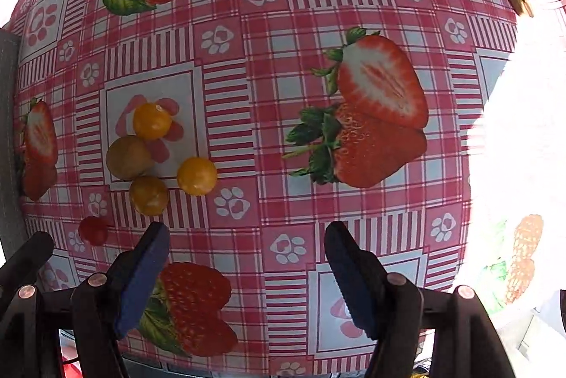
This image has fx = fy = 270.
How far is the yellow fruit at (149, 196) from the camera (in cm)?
14.8
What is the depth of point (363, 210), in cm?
13.3
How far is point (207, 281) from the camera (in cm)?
14.9
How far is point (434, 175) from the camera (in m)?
0.125
